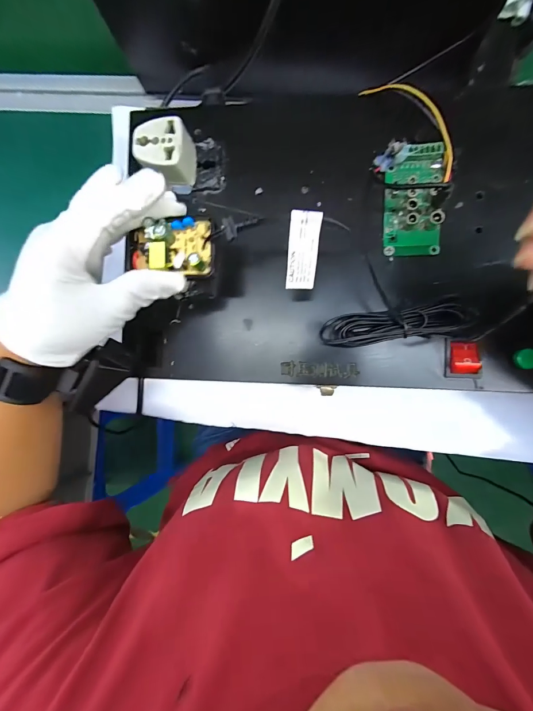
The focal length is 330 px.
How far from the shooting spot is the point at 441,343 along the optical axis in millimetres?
246

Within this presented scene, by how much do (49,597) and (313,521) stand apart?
17.6 centimetres

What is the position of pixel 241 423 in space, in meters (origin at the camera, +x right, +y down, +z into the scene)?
(-0.025, 0.068, 0.327)

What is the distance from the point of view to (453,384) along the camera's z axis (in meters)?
0.24

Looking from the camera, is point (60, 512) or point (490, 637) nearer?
point (490, 637)

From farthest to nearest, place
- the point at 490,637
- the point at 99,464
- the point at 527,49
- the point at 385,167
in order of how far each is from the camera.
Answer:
the point at 99,464 → the point at 527,49 → the point at 385,167 → the point at 490,637

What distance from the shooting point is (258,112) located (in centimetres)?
29.4

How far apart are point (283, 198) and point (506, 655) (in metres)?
0.31

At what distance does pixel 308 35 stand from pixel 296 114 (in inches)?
2.26

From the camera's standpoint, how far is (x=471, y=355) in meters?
0.24

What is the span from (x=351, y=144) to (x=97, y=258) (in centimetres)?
24.2

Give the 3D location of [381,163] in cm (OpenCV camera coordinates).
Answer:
(8.8, -14.7, 24.9)

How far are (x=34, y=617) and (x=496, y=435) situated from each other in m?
0.37

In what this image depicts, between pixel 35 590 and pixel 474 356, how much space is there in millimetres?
332

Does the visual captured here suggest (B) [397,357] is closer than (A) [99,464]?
Yes

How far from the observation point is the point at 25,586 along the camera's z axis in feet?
0.67

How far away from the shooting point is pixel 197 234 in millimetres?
214

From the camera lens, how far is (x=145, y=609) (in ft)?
0.61

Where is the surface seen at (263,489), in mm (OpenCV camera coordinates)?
(-2, 105, 256)

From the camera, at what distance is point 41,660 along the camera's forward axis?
0.546ft

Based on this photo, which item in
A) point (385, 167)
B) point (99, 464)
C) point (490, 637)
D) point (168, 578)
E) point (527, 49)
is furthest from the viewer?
point (99, 464)

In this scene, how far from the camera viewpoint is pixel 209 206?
27.1 cm

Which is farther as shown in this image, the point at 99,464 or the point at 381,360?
the point at 99,464
